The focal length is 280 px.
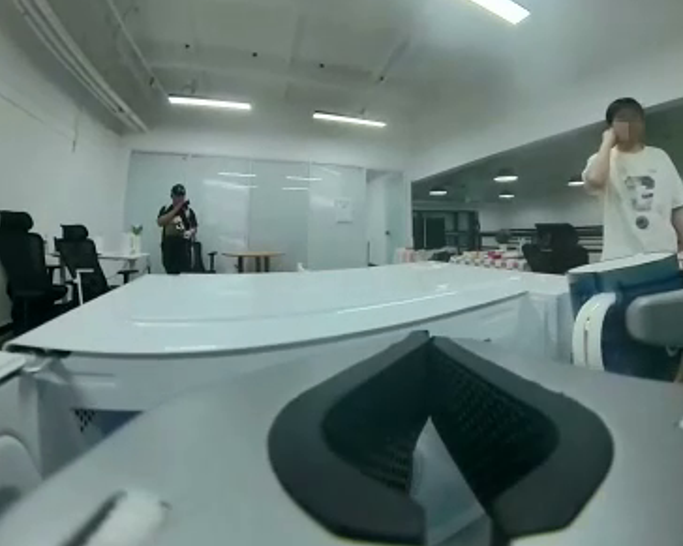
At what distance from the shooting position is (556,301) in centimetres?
21.4

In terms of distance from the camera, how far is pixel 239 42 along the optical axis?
359.7 cm

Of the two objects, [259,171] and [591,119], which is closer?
[591,119]

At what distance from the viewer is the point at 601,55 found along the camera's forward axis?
153.5 cm

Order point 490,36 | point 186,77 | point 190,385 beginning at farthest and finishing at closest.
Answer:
point 186,77, point 490,36, point 190,385

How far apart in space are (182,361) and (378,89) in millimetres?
5911

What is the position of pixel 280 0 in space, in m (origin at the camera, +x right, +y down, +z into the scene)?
(-1.047, -3.294, 2.663)

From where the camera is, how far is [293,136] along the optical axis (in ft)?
18.197

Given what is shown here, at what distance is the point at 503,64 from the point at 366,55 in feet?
7.464

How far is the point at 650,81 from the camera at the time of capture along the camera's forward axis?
117.9 cm

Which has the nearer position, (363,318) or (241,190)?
(363,318)

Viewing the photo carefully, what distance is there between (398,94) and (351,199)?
2.474 meters

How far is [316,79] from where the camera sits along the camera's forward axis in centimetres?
446.2

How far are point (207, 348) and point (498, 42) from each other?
189.62 inches

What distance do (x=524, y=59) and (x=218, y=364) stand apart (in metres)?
4.397

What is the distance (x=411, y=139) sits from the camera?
5866mm

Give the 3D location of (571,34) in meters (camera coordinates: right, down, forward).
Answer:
(2.490, -2.661, 1.740)

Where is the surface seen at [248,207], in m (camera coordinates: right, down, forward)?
(-1.834, -1.202, 5.554)

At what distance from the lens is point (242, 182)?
547.9 centimetres

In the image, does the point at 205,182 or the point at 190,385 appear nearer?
the point at 190,385

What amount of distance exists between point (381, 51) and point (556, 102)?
9.504ft

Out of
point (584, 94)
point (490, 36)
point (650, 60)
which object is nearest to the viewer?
point (650, 60)

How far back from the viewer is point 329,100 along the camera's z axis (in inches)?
210.92
